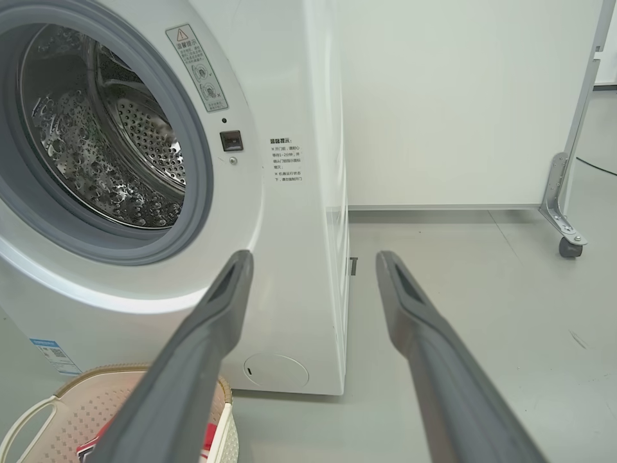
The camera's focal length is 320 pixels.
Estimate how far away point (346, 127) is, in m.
0.854
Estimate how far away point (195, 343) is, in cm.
6.8
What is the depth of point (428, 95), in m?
0.770
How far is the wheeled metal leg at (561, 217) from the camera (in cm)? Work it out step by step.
Actual size ≈ 23.9 cm
Edges: (551, 165), (569, 256)
Size in pixels = √((569 - 551)² + (256 - 165)²) = 93 px
Distance = focal length · actual size / size in pixels = 320 · 23.9 / 93 = 82.2 cm
